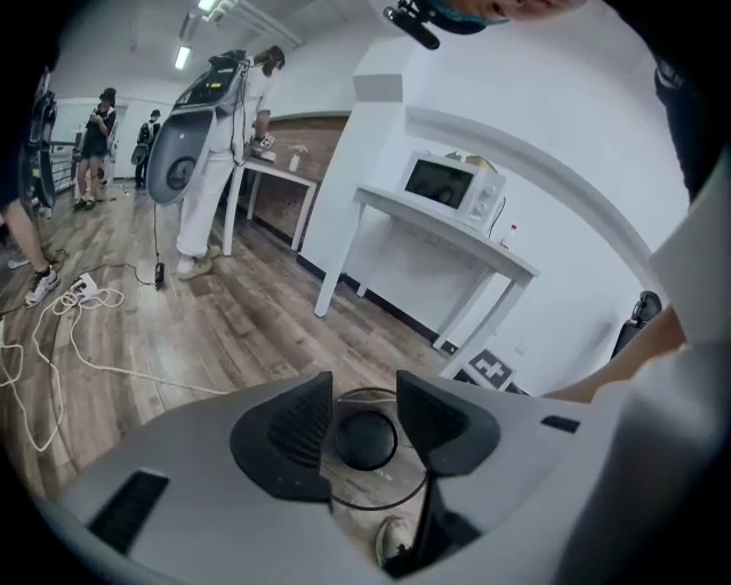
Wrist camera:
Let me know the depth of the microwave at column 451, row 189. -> 59.1 cm
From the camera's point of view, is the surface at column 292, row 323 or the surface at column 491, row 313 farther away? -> the surface at column 292, row 323
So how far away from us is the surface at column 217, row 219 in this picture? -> 166.1 cm
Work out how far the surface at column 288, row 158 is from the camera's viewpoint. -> 158.9 cm
